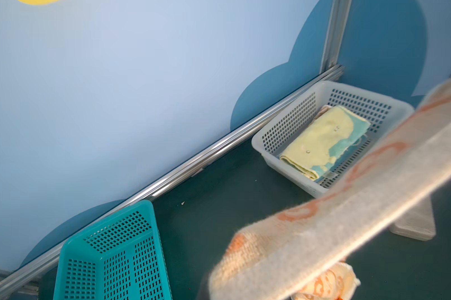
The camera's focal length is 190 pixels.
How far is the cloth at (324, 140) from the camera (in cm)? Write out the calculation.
Physical span ≈ 11.8 cm
Endpoints: (309, 125), (340, 155)
Span in pixels = √((340 - 309)² + (155 - 125)²) = 43 px
Distance from the camera = focal length · physical span / span in pixels = 190 · 11.8 / 43 = 52.1 cm
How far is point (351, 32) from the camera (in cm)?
58.2
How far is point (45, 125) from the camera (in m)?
0.371
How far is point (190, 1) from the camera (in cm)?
37.8
